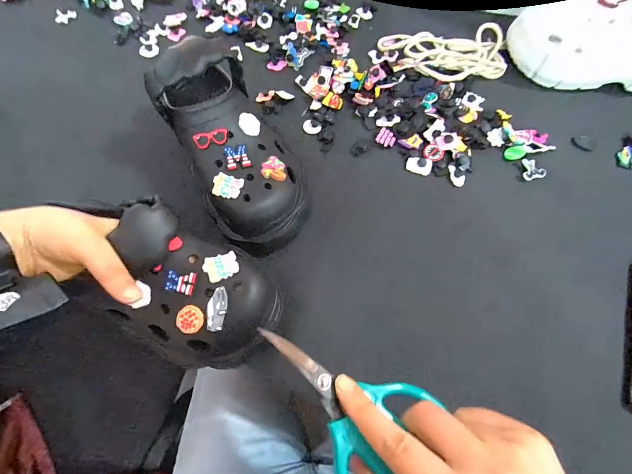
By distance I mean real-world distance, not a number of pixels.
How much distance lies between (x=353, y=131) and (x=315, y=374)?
0.325 m

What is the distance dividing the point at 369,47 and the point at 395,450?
51.8cm

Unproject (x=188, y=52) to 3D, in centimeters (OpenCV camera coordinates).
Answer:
(-11.6, -16.9, 28.3)

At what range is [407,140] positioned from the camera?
40.3 cm

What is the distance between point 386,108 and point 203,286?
13.04 inches

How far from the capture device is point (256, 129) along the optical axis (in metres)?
0.320

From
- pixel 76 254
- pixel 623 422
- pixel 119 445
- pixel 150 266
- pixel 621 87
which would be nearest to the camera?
pixel 76 254

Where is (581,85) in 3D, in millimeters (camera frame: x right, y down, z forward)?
(383, -219, 441)

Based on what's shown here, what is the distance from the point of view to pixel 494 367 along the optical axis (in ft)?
1.174

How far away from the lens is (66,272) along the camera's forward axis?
0.246 meters

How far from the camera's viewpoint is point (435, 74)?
1.481 feet

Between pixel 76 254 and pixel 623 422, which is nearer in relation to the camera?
pixel 76 254

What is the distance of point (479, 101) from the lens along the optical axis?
0.435 m

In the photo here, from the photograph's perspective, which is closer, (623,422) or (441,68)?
(623,422)

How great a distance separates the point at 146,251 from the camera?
0.822 ft

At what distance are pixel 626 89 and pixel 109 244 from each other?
2.228ft

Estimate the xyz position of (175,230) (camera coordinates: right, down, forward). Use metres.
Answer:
(-0.118, -0.005, 0.262)

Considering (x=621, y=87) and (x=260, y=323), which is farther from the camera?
(x=621, y=87)

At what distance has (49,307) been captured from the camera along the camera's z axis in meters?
0.220

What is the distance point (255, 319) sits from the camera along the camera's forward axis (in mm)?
266

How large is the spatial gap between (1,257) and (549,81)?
0.646 meters

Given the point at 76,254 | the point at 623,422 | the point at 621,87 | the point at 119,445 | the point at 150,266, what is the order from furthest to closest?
the point at 119,445 > the point at 621,87 > the point at 623,422 > the point at 150,266 > the point at 76,254

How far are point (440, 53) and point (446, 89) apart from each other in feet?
0.257
